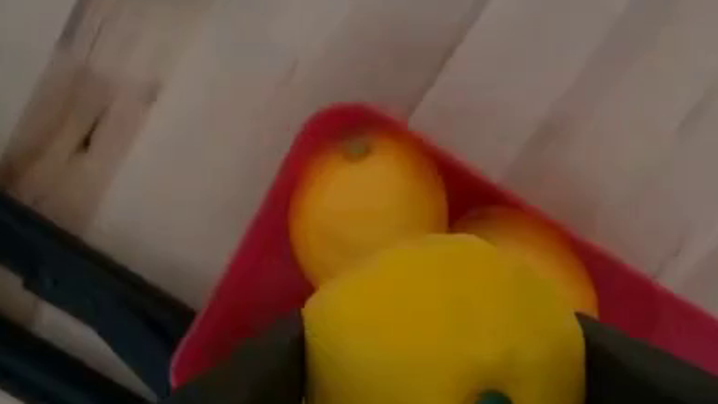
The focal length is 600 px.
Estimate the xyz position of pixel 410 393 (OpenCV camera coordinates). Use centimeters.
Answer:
(0.7, 2.7, 8.3)

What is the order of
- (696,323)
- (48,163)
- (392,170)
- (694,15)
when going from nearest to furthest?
(392,170) → (696,323) → (694,15) → (48,163)

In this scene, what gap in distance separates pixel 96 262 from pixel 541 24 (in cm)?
21.4

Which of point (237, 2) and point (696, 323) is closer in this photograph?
point (696, 323)

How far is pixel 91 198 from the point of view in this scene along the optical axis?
0.880 ft

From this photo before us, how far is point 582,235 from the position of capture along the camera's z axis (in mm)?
263

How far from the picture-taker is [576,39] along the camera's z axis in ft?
0.80

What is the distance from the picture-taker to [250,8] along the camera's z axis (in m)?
0.25

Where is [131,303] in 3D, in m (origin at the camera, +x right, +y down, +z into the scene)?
(-0.099, 0.045, 0.264)

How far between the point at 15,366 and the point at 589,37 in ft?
0.95

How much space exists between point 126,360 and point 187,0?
154 millimetres

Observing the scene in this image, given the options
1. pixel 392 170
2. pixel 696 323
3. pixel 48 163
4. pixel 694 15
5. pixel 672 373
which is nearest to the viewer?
pixel 672 373

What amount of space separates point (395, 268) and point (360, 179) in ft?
0.34

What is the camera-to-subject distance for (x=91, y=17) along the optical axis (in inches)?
9.89

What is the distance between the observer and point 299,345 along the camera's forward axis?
93 millimetres

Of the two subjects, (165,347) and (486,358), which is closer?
(486,358)

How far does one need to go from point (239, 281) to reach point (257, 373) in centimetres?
14.7

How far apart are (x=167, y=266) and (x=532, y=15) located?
0.19 meters

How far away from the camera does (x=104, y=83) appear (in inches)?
10.12

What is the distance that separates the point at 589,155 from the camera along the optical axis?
0.835 feet

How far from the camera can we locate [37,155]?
0.871ft

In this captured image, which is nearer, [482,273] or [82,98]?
[482,273]

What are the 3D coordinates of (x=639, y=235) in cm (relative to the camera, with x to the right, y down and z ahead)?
(12.6, 1.5, 26.1)
